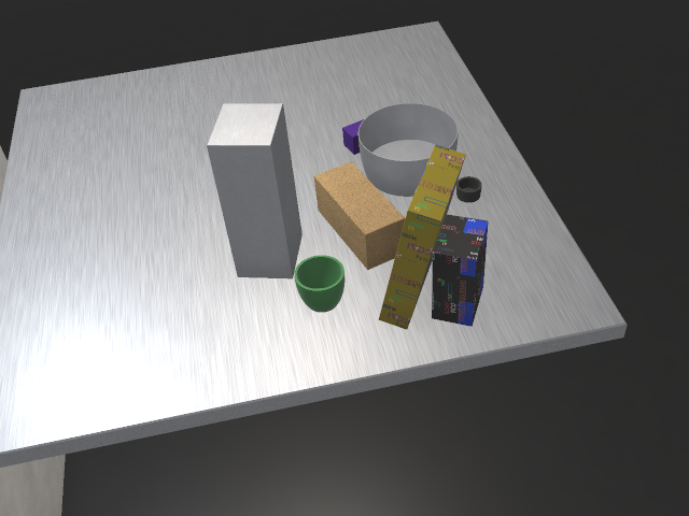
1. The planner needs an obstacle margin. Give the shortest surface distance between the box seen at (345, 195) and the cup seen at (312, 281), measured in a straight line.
50 millimeters
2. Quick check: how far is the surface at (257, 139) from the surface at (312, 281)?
227 millimeters
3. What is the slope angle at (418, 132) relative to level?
80°
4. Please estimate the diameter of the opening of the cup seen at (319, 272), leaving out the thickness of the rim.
61 millimeters
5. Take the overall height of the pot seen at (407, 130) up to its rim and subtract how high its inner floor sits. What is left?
68 millimeters
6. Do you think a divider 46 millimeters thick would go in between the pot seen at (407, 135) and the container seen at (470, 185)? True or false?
false
